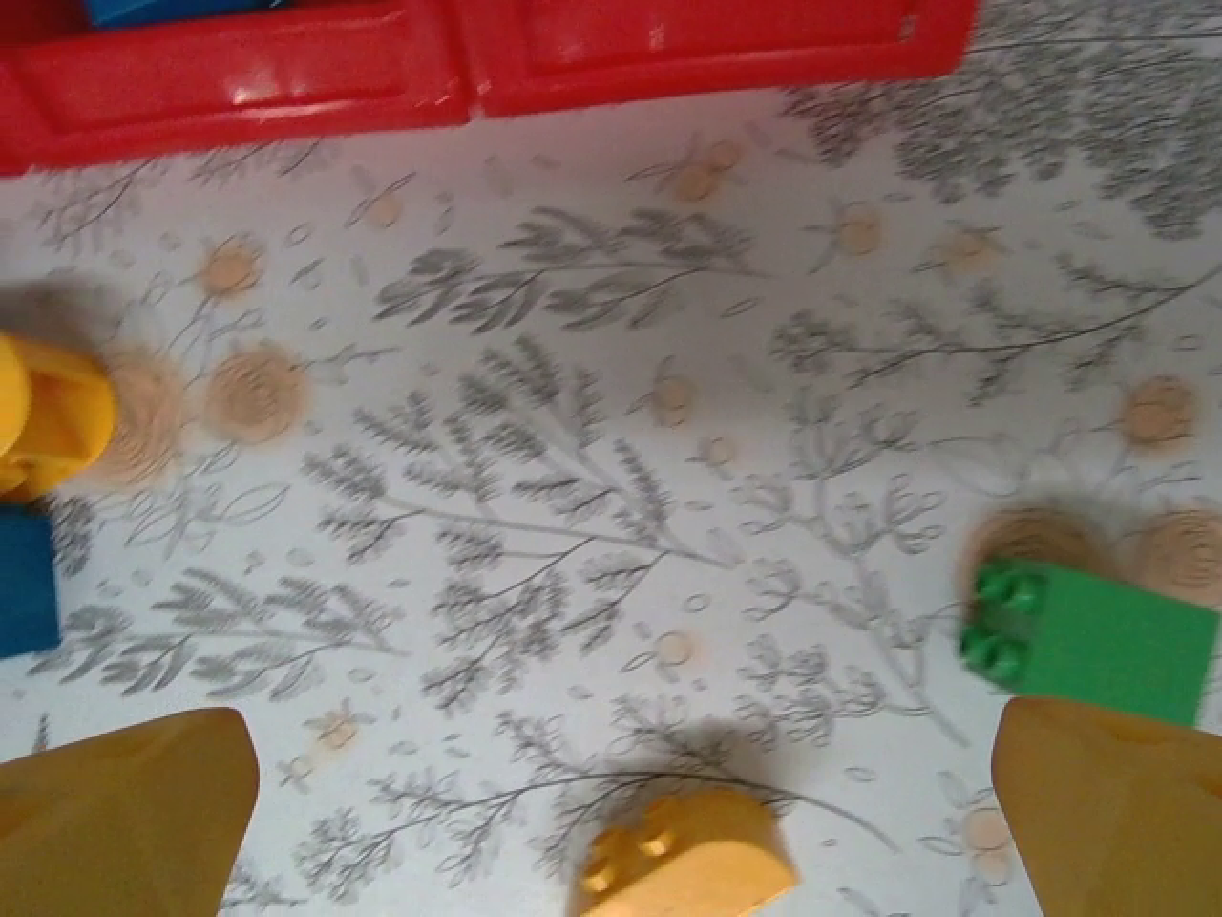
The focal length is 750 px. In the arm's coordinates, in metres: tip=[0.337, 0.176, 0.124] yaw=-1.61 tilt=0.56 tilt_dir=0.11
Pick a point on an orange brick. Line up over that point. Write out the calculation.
Orange brick: pixel (688, 854)
Going straight down, the gripper lands at: (656, 634)
Offset right in the picture ≈ 0.008 m
Offset up in the picture ≈ -0.046 m
Picture right, in the arm's axes = (cos(yaw), sin(yaw)) = (cos(-1.61), sin(-1.61)) = (-0.039, -0.999)
Picture up, in the arm's axes = (-sin(yaw), cos(yaw)) = (0.999, -0.039)
Move = offset right × picture right + offset up × picture up = 0.008 × (-0.039, -0.999) + (-0.046) × (0.999, -0.039) = (-0.046, -0.006) m
New position = tip + move = (0.337, 0.176) + (-0.046, -0.006) = (0.291, 0.170) m
Length of the move = √((-0.046)² + (-0.006)²) = 0.046 m
Lined up before the move (within 0.02 m)? 0.046 ≥ 0.02, so no
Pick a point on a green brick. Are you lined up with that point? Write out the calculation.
Green brick: pixel (1093, 644)
Going straight down, the gripper lands at: (656, 634)
Offset right in the picture ≈ 0.099 m
Offset up in the picture ≈ 0.001 m
Picture right, in the arm's axes = (cos(yaw), sin(yaw)) = (cos(-1.61), sin(-1.61)) = (-0.039, -0.999)
Picture up, in the arm's axes = (-sin(yaw), cos(yaw)) = (0.999, -0.039)
Move = offset right × picture right + offset up × picture up = 0.099 × (-0.039, -0.999) + 0.001 × (0.999, -0.039) = (-0.003, -0.099) m
New position = tip + move = (0.337, 0.176) + (-0.003, -0.099) = (0.334, 0.077) m
Length of the move = √((-0.003)² + (-0.099)²) = 0.099 m
Lined up (within 0.02 m)? 0.099 ≥ 0.02, so no
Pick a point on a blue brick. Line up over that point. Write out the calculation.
Blue brick: pixel (23, 579)
Going straight down, the gripper lands at: (656, 634)
Offset right in the picture ≈ -0.174 m
Offset up in the picture ≈ 0.017 m
Picture right, in the arm's axes = (cos(yaw), sin(yaw)) = (cos(-1.61), sin(-1.61)) = (-0.039, -0.999)
Picture up, in the arm's axes = (-sin(yaw), cos(yaw)) = (0.999, -0.039)
Move = offset right × picture right + offset up × picture up = -0.174 × (-0.039, -0.999) + 0.017 × (0.999, -0.039) = (0.024, 0.173) m
New position = tip + move = (0.337, 0.176) + (0.024, 0.173) = (0.361, 0.349) m
Length of the move = √(0.024² + 0.173²) = 0.175 m
Lined up before the move (within 0.02 m)? 0.175 ≥ 0.02, so no
